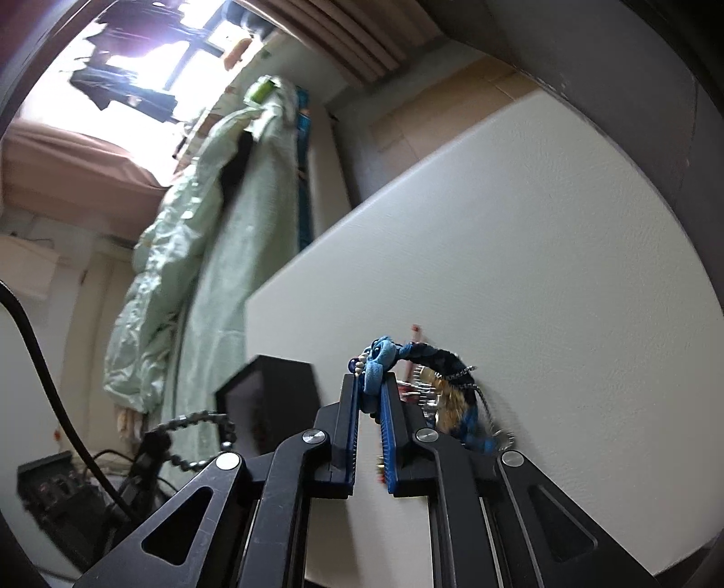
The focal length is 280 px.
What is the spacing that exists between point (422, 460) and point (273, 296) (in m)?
0.29

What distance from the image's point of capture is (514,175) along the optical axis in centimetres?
16.1

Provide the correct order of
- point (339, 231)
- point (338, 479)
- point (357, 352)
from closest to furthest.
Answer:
point (338, 479) < point (357, 352) < point (339, 231)

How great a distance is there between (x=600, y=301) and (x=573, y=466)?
90 millimetres

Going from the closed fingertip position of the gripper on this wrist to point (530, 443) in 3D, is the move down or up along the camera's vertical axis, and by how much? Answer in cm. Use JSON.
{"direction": "down", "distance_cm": 3.7}

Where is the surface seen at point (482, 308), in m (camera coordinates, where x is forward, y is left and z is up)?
(0.163, -0.072, 0.002)

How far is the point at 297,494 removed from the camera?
0.180ft

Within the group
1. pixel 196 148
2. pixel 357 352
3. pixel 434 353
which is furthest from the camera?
pixel 196 148

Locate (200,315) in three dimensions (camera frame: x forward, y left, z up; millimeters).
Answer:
(527, 357, -8)

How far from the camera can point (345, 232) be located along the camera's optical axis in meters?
0.27

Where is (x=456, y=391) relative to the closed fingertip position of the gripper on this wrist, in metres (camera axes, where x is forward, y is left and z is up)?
(0.009, -0.047, -0.006)

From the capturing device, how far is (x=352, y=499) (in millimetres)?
186

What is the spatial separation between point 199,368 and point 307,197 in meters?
0.49

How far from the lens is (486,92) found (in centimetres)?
69.9

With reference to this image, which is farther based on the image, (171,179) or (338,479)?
(171,179)

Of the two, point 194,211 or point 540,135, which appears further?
point 194,211

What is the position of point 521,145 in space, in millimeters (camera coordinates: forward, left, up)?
(159, -117, 125)

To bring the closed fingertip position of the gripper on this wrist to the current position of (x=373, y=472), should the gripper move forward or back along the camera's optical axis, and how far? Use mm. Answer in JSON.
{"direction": "forward", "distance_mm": 53}

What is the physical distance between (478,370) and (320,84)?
5.486ft

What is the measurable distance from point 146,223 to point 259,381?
87.35 inches

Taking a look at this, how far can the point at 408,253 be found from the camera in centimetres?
21.1

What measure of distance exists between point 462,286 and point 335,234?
152 mm

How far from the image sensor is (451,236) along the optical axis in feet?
0.62

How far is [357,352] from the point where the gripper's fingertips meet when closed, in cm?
9.3

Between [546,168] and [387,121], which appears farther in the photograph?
[387,121]

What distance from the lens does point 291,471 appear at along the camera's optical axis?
0.204 ft

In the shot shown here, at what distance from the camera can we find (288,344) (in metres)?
0.29
